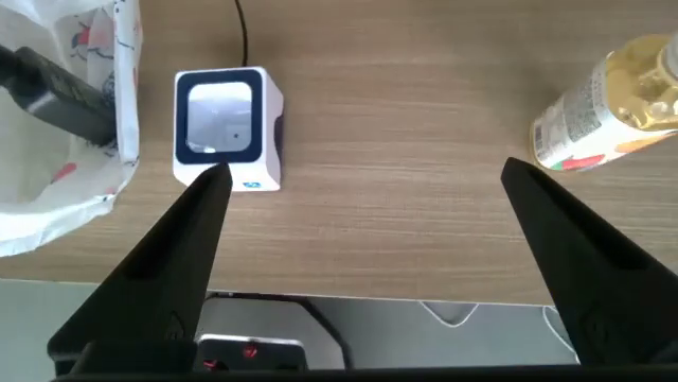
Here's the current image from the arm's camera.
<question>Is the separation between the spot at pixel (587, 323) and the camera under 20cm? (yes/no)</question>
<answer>yes</answer>
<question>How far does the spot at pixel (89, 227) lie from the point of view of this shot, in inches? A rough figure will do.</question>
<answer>approximately 15in</answer>
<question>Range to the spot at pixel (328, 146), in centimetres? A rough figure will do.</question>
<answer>approximately 38cm</answer>
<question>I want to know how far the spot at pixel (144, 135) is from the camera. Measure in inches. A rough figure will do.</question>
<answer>approximately 16in</answer>
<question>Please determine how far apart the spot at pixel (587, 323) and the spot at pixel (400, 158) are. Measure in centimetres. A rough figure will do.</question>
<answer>approximately 30cm</answer>
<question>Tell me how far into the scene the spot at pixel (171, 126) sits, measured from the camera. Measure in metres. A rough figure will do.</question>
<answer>approximately 0.40m</answer>
